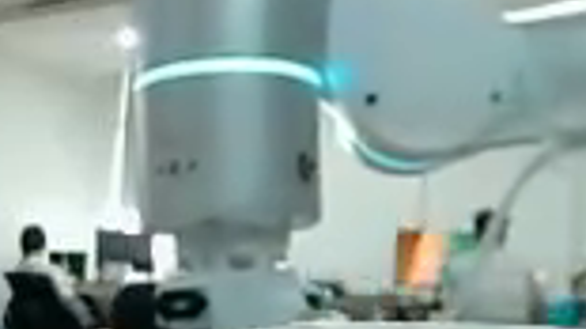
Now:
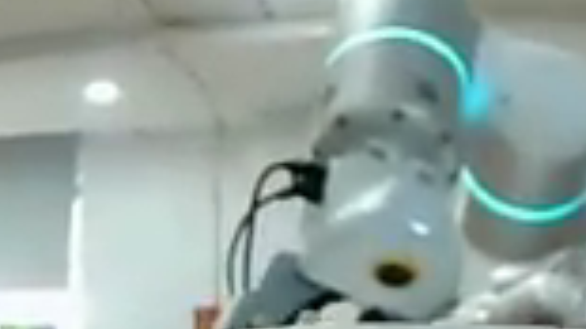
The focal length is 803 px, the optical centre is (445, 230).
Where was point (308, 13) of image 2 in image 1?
out of view
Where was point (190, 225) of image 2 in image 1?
hidden
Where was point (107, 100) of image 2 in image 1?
hidden
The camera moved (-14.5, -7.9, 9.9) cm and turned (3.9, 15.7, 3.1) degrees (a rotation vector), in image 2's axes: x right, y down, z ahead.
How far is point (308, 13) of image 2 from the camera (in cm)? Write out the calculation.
Same point in image 1: out of view, so can't triangulate
Estimated depth: about 388.4 cm
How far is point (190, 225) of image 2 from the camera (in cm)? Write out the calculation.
Same point in image 1: hidden, so can't triangulate
Estimated depth: about 462.2 cm
